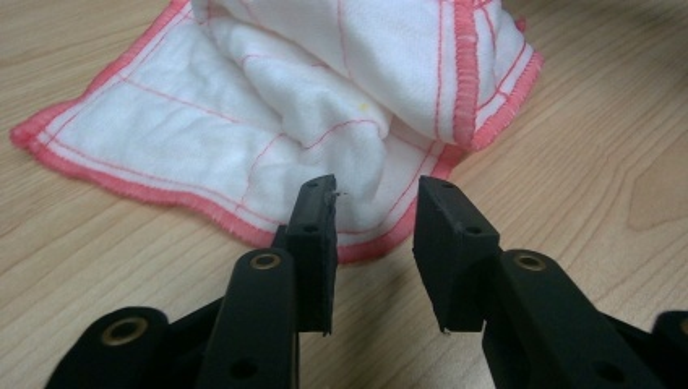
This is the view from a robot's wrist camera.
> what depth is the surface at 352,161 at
104 mm
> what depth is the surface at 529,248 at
121 mm
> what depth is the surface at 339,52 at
122 mm
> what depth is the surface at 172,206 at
126 mm
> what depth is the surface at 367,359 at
102 mm
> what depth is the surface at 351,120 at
120 mm
